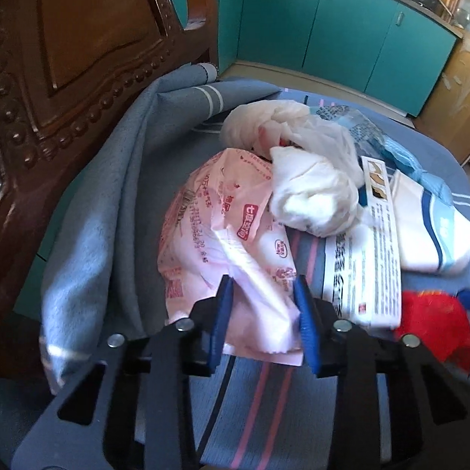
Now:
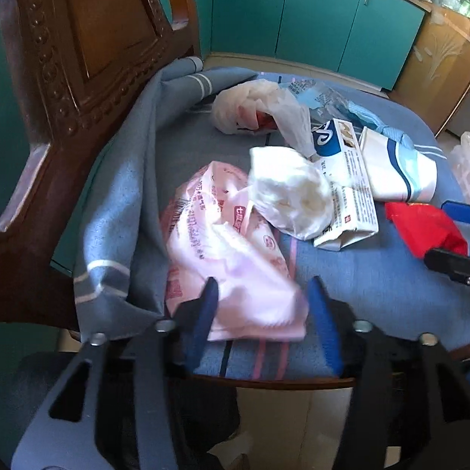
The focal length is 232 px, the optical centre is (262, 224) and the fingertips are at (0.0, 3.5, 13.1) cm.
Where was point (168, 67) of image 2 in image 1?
[169, 75]
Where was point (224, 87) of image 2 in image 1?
[239, 103]
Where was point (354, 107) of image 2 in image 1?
[390, 144]
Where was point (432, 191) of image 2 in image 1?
[466, 261]
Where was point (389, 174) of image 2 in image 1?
[420, 237]
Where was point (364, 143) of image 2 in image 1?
[396, 191]
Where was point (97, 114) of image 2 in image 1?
[65, 137]
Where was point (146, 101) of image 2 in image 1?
[133, 118]
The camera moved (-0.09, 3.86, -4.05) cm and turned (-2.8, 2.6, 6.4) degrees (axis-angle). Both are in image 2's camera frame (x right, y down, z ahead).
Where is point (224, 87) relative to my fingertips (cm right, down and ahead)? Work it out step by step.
Match in image 1: (239, 103)
Lens distortion: too large to triangulate
Depth by eye ~ 25.5 cm
Right of the camera ~ -4.8 cm
Down from the camera ~ -17.4 cm
Offset = (right, down, depth) - fingertips = (-4.8, -17.4, 25.5) - (0.0, 3.5, 13.1) = (-4.8, -20.9, 12.4) cm
Between the fingers? no
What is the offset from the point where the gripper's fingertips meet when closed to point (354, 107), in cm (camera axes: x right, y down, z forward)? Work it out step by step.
Match in image 1: (390, 144)
Lens distortion: too large to triangulate
Depth by eye ~ 26.6 cm
Right of the camera ~ 12.4 cm
Down from the camera ~ -15.8 cm
Offset = (right, down, depth) - fingertips = (12.4, -15.8, 26.6) - (0.0, 3.5, 13.1) = (12.4, -19.3, 13.5) cm
Between the fingers? no
